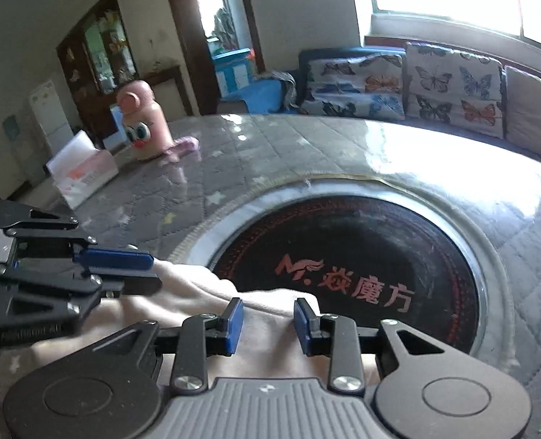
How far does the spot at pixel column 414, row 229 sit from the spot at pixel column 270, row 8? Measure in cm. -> 209.5
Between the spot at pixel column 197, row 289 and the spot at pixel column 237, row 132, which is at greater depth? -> spot at pixel column 237, row 132
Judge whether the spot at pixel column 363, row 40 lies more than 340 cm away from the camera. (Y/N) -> N.
